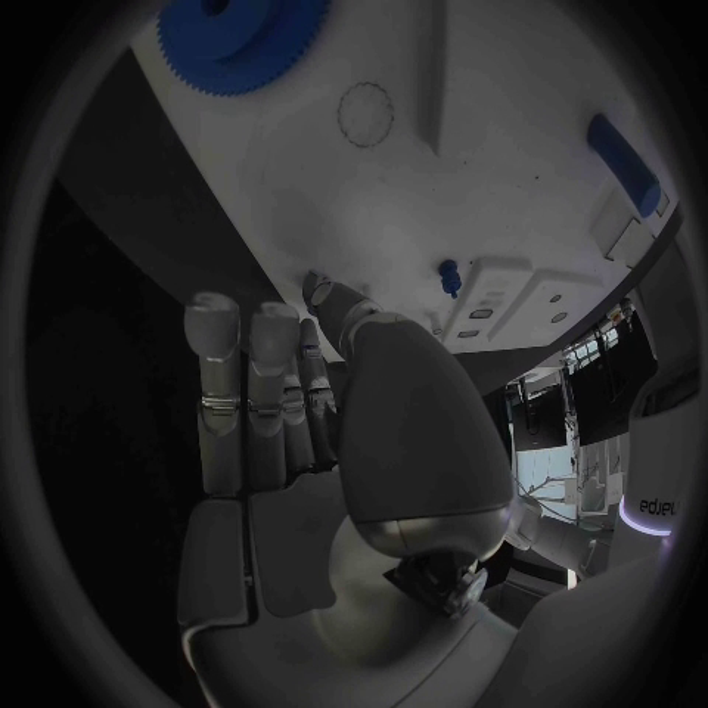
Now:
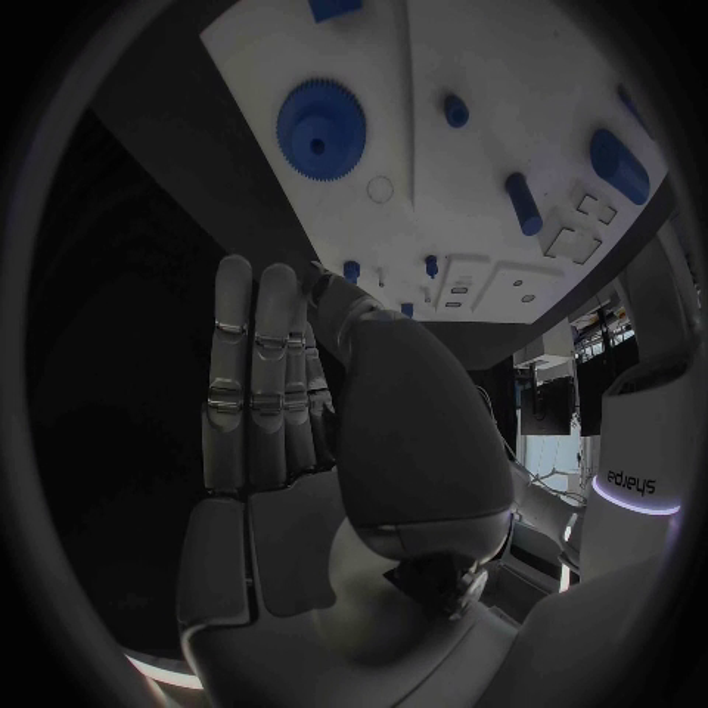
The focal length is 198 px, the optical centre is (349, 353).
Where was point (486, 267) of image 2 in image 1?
[523, 278]
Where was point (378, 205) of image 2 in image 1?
[362, 155]
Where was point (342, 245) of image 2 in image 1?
[300, 247]
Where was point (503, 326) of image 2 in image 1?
[517, 351]
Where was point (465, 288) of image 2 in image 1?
[490, 310]
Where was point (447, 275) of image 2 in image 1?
[470, 291]
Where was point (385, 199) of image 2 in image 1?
[377, 140]
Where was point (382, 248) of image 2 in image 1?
[370, 249]
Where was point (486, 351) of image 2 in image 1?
[489, 379]
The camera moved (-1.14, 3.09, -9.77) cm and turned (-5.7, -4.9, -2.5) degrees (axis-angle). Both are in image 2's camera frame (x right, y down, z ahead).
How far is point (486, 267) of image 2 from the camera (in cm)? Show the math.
Match in image 1: (523, 278)
Lens distortion: too large to triangulate
Estimated depth ≈ 19.9 cm
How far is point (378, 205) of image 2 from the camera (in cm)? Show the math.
Match in image 1: (362, 155)
Lens distortion: too large to triangulate
Estimated depth ≈ 16.2 cm
